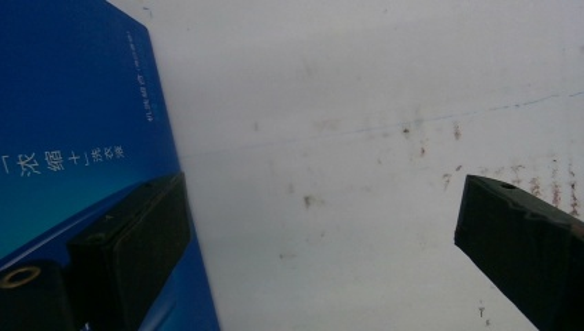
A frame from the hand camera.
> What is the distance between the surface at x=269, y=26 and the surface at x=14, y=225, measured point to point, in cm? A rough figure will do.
15 cm
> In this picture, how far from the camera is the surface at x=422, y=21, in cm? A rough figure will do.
18 cm
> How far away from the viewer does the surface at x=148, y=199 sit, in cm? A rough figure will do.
8 cm
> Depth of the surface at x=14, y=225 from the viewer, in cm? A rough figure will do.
8 cm
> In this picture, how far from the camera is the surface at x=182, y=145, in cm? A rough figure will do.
19 cm
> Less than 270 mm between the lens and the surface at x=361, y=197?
yes
